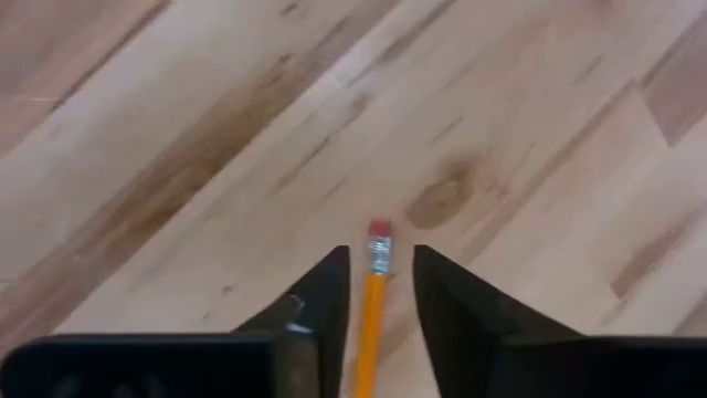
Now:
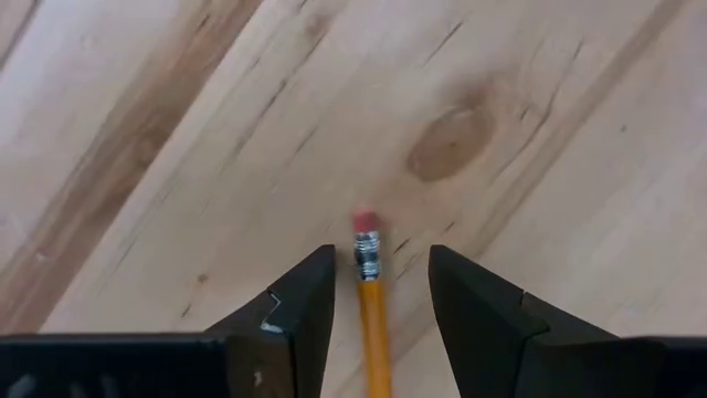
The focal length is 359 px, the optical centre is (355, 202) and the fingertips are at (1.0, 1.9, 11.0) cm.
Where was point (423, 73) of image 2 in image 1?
[429, 150]
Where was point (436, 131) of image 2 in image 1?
[431, 193]
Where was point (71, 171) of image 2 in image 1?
[128, 182]
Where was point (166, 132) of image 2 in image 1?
[221, 163]
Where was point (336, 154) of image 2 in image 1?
[358, 199]
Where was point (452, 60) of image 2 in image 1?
[449, 144]
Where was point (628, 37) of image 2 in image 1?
[561, 144]
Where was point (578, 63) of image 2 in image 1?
[529, 158]
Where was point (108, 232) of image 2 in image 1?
[151, 241]
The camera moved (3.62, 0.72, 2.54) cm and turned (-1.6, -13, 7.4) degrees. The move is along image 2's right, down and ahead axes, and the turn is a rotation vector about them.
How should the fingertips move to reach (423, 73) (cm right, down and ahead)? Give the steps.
Match in image 1: (429, 150)
Lens distortion: small
With the camera's turn undone = (429, 150) rotated by (1.6, 13, -7.4) degrees = (511, 120)
Disparity in x = 511 - 423 = 88 px
Pixels from centre = 511 - 355 = 156 px
Depth = (focal length · move right - pixels from centre · move ahead) / disparity = (359 · 3.62 - 156 · 2.54) / 88 = (1299.58 - 396.24) / 88 = 903.34 / 88 = 10.3 cm
Right of the camera = (x - centre x) · depth / focal length = (423 - 355) · 10.3 / 359 = 2.0 cm
Down from the camera = (y - centre y) · depth / focal length = (73 - 202) · 10.3 / 359 = -3.7 cm
Offset = (right, down, depth) - fingertips = (2.0, -3.7, 10.3) - (1.0, 1.9, 11.0) = (1.0, -5.6, -0.7) cm
Would closing now pinch that exact spot? no
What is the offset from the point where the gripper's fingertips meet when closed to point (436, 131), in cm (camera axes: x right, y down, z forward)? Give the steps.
Match in image 1: (431, 193)
Lens distortion: small
With the camera's turn undone = (431, 193) rotated by (1.6, 13, -7.4) degrees = (519, 166)
Disparity in x = 519 - 436 = 83 px
Pixels from centre = 519 - 355 = 164 px
Depth = (focal length · move right - pixels from centre · move ahead) / disparity = (359 · 3.62 - 164 · 2.54) / 83 = (1299.58 - 416.56) / 83 = 883.02 / 83 = 10.6 cm
Right of the camera = (x - centre x) · depth / focal length = (436 - 355) · 10.6 / 359 = 2.4 cm
Down from the camera = (y - centre y) · depth / focal length = (131 - 202) · 10.6 / 359 = -2.1 cm
Offset = (right, down, depth) - fingertips = (2.4, -2.1, 10.6) - (1.0, 1.9, 11.0) = (1.4, -4.0, -0.4) cm
Would closing now pinch that exact spot? no
